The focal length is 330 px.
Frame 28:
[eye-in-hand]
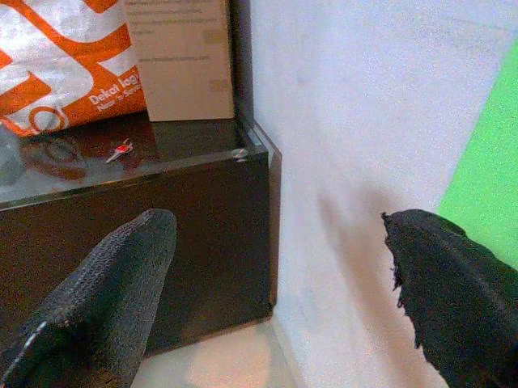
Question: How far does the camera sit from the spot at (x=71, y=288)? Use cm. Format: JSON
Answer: {"result_cm": 6.1}

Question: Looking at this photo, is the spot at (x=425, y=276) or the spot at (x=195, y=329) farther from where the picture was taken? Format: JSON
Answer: {"result": "spot at (x=195, y=329)"}

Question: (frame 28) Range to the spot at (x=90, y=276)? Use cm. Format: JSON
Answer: {"result_cm": 6.4}

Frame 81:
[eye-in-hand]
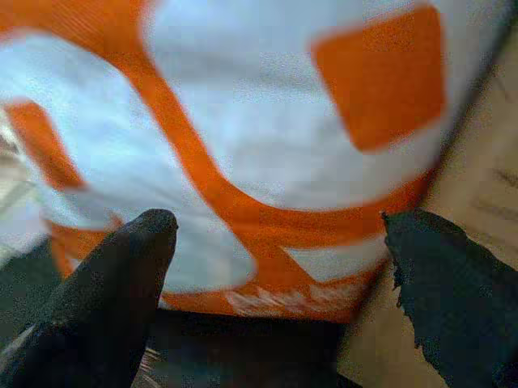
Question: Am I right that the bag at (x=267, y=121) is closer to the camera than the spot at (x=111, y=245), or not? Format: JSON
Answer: {"result": false}

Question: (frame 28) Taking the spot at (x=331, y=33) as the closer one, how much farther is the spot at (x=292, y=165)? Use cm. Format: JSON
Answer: {"result_cm": 19.8}

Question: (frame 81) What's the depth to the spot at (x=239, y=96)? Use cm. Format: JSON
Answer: {"result_cm": 13.8}

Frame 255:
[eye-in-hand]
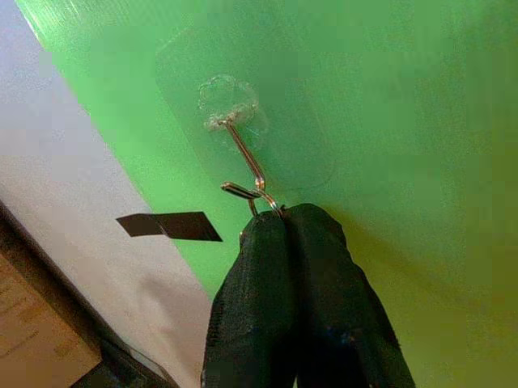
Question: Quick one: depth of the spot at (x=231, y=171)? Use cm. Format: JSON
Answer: {"result_cm": 11.3}

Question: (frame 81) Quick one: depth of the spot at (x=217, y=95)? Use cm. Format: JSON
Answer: {"result_cm": 13.9}

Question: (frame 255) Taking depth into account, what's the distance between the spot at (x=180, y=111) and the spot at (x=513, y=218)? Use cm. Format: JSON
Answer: {"result_cm": 9.7}

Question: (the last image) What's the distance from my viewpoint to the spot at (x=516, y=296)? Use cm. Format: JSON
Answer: {"result_cm": 8.0}

